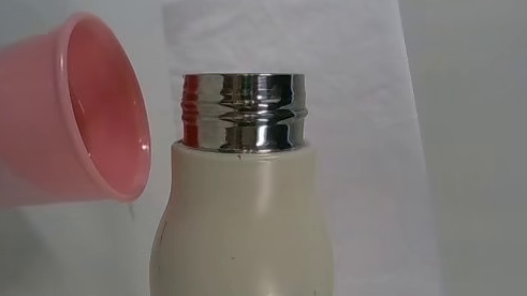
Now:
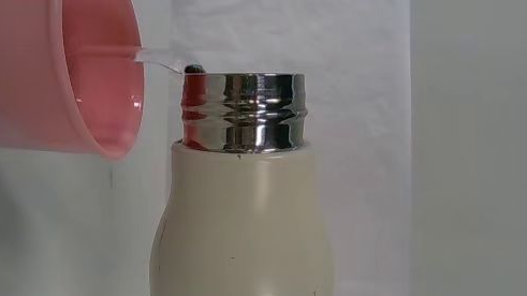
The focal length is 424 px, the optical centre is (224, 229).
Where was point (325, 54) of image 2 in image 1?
[320, 56]
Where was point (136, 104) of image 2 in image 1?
[144, 147]
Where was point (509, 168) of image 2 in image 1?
[525, 138]
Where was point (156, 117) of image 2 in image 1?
[165, 144]
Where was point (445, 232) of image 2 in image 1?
[470, 211]
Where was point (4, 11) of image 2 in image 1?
[18, 92]
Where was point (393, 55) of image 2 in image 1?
[387, 46]
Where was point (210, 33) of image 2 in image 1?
[206, 55]
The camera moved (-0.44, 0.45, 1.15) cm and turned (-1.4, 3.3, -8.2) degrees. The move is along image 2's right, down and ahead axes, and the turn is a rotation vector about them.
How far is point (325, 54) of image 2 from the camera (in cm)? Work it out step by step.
Same point in image 1: (320, 56)
Lens distortion: small
Without the rotation = (320, 56) rotated by (1.4, -3.3, 8.2) degrees = (320, 60)
Shift in y = 60 - 54 = 6 px, too small to triangulate
Estimated depth ≈ 55.3 cm
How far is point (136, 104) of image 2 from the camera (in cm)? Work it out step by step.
Same point in image 1: (144, 147)
Lens distortion: small
Without the rotation = (144, 147) rotated by (1.4, -3.3, 8.2) degrees = (132, 123)
Shift in y = 123 - 104 = 19 px
Pixels from centre = 123 - 229 = -106 px
Depth = (focal length × move down - pixels from centre × move ahead) / shift = (424 × 0.45 - (-106) × 1.15) / 19 = (190.8 - (-121.9)) / 19 = 312.7 / 19 = 16.5 cm
